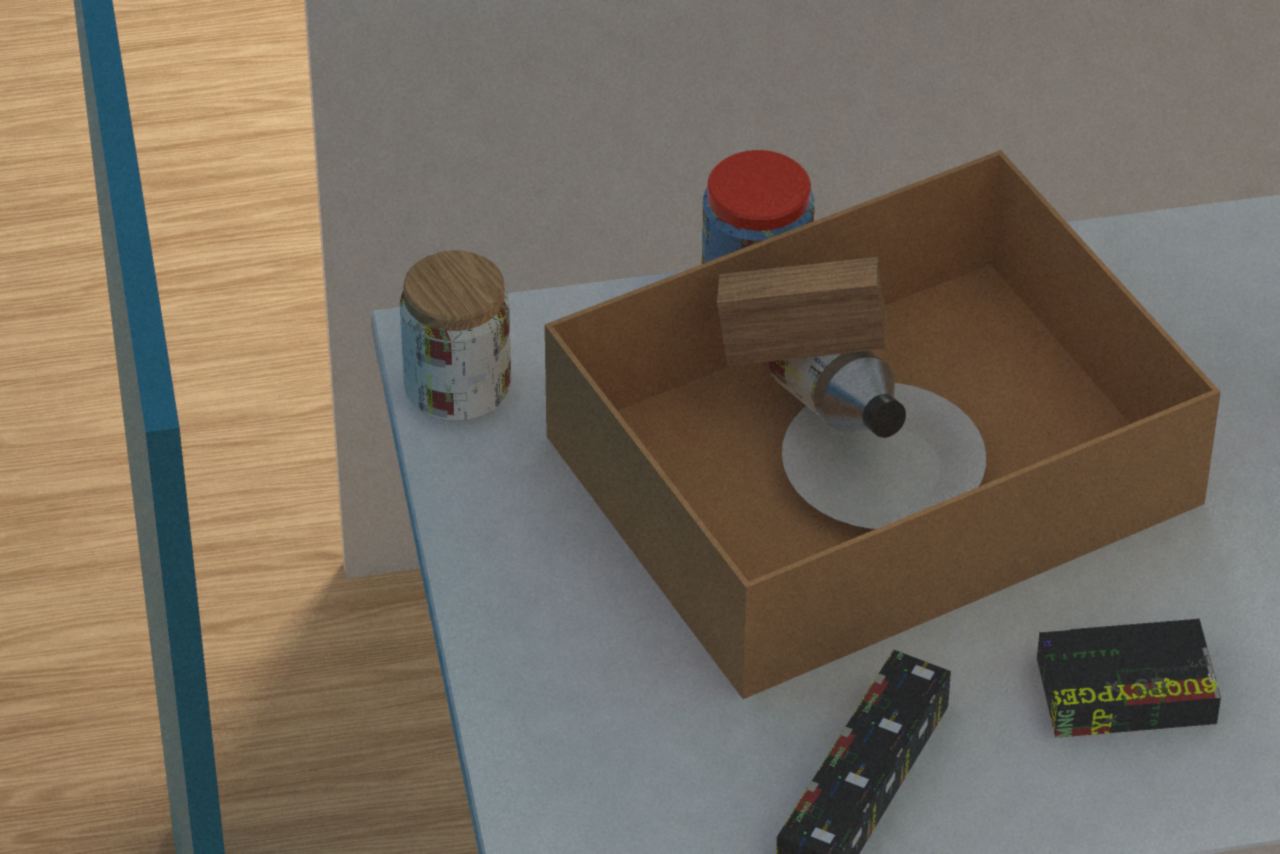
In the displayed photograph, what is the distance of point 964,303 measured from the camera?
337.4 centimetres

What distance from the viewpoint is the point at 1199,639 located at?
10.147 feet

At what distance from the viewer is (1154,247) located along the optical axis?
3.423m

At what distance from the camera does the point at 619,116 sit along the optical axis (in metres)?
3.648

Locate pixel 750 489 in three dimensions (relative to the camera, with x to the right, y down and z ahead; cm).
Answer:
(8.3, 4.7, 323.3)

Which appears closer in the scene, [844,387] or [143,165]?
[844,387]

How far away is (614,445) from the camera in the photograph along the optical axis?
3146 millimetres

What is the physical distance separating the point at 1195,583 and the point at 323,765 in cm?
97.9

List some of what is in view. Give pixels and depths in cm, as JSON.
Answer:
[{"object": "plate", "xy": [887, 466], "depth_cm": 324.5}, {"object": "bottle", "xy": [844, 390], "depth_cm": 319.0}]

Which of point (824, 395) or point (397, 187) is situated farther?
point (397, 187)

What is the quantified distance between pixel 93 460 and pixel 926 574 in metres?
1.235

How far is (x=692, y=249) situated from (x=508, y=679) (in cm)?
76.4

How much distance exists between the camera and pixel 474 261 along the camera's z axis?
3.249 m

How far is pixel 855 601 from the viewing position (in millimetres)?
3083

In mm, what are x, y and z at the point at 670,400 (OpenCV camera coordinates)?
(23, -20, 3298)

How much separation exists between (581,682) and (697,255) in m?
0.763

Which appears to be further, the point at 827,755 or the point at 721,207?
the point at 721,207

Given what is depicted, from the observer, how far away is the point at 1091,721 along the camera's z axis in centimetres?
305.9
